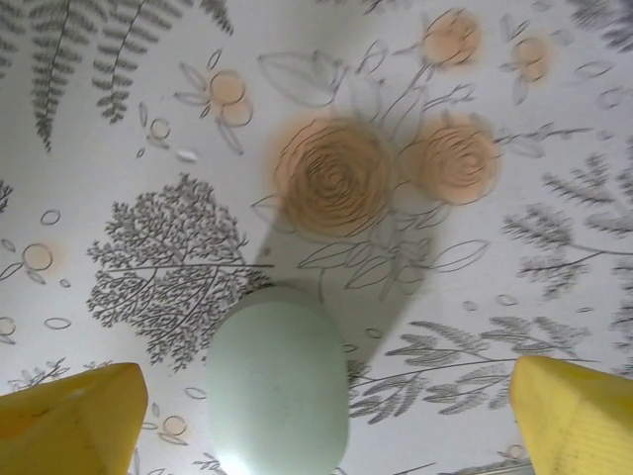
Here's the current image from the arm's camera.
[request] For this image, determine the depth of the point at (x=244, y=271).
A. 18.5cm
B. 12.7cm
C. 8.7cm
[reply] B
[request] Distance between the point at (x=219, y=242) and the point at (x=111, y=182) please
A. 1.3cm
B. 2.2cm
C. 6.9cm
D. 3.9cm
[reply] D
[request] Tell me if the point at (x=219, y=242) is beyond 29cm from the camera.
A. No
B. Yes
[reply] A
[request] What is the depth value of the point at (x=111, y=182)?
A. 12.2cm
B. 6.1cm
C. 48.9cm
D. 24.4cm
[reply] A
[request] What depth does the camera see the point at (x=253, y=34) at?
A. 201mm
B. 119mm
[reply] B
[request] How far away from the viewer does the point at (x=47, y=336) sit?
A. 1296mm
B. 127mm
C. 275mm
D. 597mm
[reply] B
